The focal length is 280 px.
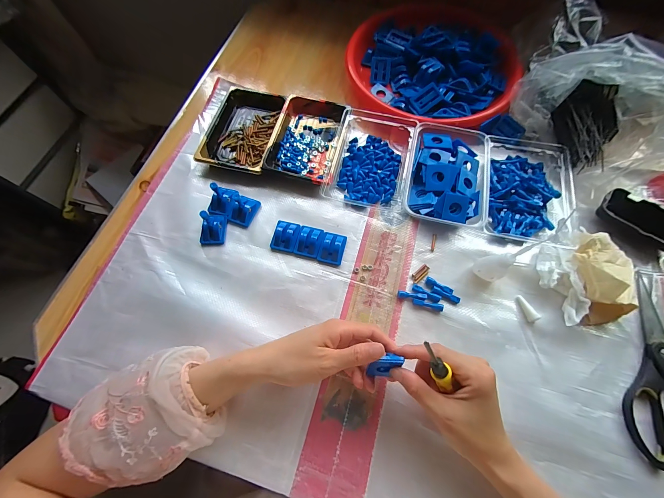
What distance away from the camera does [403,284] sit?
0.373 m

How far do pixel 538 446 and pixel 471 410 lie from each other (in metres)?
0.129

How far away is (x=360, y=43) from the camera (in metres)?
0.517

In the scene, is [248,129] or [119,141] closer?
[248,129]

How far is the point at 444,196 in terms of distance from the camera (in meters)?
0.386

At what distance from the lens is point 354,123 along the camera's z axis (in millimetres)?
484

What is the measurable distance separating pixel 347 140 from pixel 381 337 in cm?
32.6

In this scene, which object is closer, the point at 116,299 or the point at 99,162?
the point at 116,299

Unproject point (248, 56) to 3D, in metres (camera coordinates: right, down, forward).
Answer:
(-0.166, -0.381, 0.552)

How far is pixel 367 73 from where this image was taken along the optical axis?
515 mm

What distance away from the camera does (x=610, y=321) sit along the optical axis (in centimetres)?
35.1

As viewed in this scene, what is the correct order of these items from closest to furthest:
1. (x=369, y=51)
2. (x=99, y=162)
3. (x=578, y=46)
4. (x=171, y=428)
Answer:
(x=171, y=428) → (x=578, y=46) → (x=369, y=51) → (x=99, y=162)

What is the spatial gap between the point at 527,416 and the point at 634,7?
2.338ft

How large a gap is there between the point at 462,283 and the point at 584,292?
0.139 meters

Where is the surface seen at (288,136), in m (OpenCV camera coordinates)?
(-0.071, -0.186, 0.463)

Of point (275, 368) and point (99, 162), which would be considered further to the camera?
point (99, 162)

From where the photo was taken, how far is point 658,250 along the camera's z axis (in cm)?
39.0

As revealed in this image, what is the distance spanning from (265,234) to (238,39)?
1.448 feet

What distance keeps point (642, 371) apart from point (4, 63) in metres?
1.497

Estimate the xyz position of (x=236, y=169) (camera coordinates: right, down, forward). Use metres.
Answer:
(-0.152, -0.128, 0.446)

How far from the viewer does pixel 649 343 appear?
0.339 m

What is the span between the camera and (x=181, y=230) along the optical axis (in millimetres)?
404

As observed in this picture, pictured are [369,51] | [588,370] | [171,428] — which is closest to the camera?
[171,428]
